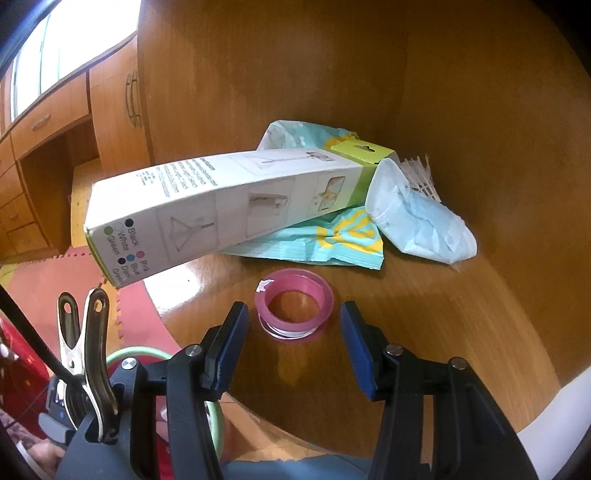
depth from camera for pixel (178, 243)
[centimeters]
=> Approximately 9.9 cm.
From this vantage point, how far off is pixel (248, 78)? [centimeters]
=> 23.3 cm or so.
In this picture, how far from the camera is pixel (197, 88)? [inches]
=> Roughly 9.0 in.
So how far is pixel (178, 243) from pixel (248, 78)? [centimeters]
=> Roughly 25.9 cm.
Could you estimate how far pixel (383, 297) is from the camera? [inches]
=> Roughly 5.8 in.
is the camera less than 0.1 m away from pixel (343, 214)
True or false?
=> false
